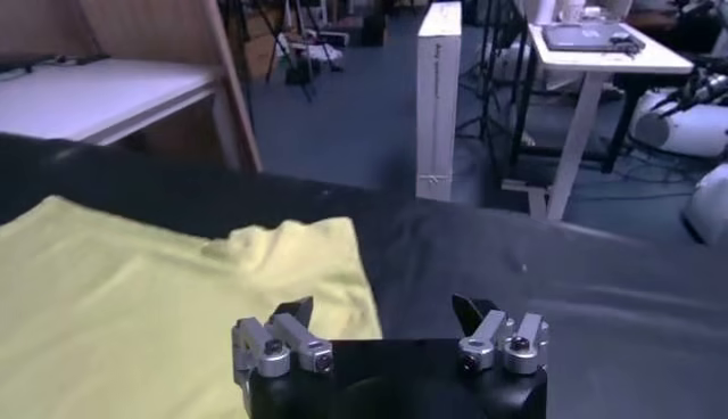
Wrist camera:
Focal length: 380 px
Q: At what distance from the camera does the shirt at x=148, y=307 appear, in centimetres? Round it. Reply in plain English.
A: Looking through the camera, the shirt at x=148, y=307 is about 39 cm away.
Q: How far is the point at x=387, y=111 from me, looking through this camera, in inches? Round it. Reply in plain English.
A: The point at x=387, y=111 is at a depth of 118 in.
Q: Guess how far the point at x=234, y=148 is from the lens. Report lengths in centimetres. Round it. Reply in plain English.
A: Measured from the camera, the point at x=234, y=148 is 133 cm away.
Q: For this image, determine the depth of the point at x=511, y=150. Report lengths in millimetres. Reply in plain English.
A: The point at x=511, y=150 is at a depth of 2143 mm.
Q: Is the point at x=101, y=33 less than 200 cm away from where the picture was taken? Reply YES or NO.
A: YES
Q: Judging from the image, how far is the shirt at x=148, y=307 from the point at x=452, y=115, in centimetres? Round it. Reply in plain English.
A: The point at x=452, y=115 lies at a distance from the shirt at x=148, y=307 of about 95 cm.
